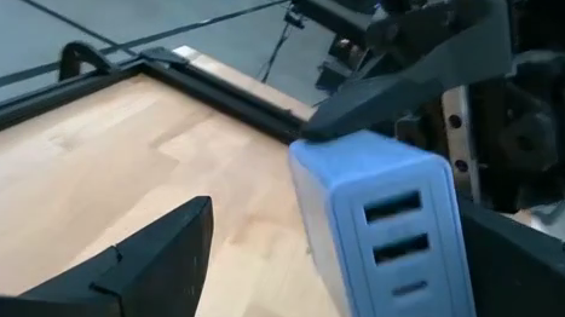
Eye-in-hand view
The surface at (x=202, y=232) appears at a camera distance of 9.7 centimeters.
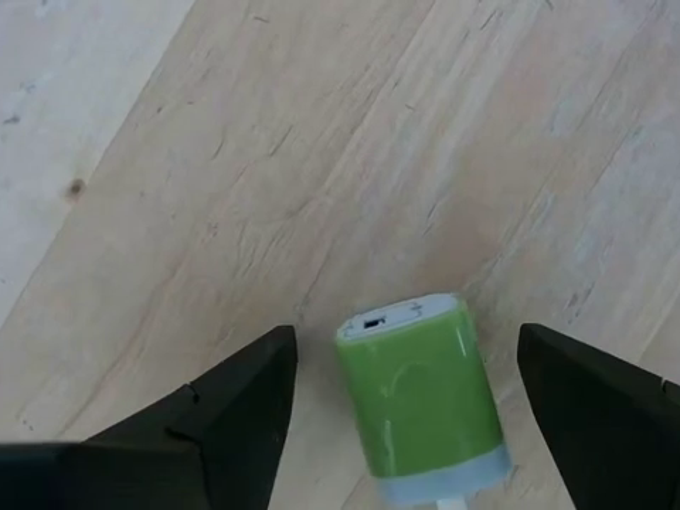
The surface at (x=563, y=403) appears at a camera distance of 8.4 centimeters.
